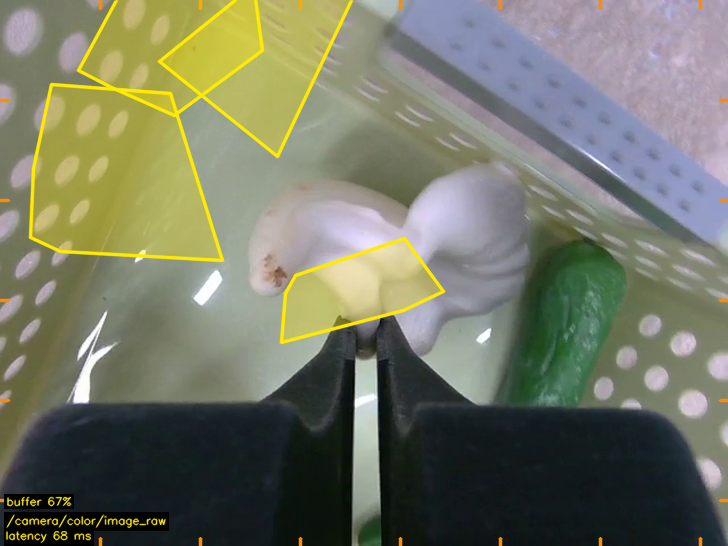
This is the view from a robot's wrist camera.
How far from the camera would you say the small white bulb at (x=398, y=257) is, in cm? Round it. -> 14 centimetres
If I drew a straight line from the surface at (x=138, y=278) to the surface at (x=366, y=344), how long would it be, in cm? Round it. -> 9 centimetres
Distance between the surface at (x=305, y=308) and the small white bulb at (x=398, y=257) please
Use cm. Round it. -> 5 centimetres
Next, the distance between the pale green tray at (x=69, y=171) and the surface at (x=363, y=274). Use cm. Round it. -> 9 centimetres
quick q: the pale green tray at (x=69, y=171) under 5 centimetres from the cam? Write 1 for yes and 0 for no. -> 0
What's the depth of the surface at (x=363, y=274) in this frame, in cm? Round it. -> 14 centimetres
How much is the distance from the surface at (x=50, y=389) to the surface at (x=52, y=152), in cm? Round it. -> 10 centimetres
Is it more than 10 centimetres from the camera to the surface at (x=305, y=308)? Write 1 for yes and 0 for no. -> 1
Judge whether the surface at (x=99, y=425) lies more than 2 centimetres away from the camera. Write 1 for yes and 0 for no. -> 1
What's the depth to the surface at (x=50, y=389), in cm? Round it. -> 17 centimetres
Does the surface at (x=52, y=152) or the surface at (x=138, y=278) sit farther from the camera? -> the surface at (x=138, y=278)
